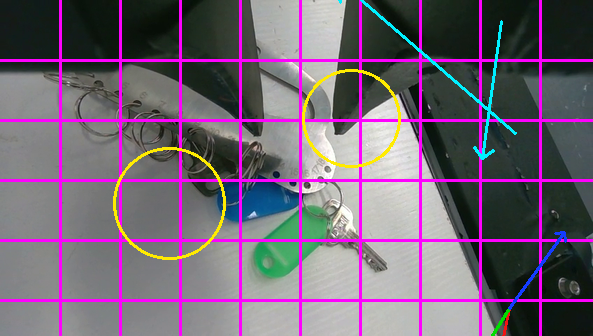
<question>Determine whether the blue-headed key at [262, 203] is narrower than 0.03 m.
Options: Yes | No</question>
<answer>Yes</answer>
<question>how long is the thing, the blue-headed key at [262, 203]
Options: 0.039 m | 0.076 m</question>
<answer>0.039 m</answer>
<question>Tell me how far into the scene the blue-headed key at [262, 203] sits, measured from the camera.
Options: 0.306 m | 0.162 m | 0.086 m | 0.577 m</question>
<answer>0.162 m</answer>
